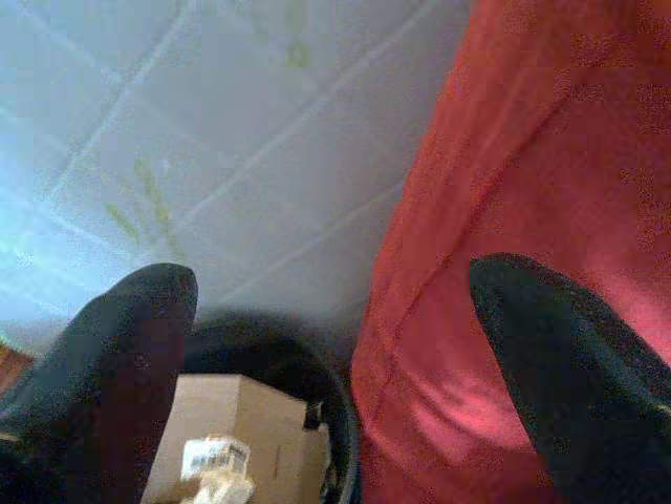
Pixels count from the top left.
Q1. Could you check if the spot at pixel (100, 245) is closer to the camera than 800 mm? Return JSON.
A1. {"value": true}

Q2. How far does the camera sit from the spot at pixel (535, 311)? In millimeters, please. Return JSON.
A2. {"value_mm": 76}

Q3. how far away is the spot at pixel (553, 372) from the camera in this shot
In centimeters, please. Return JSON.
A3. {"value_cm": 7.2}

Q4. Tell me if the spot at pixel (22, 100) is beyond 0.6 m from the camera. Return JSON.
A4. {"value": false}

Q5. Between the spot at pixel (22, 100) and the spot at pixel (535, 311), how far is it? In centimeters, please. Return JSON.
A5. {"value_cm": 42.6}

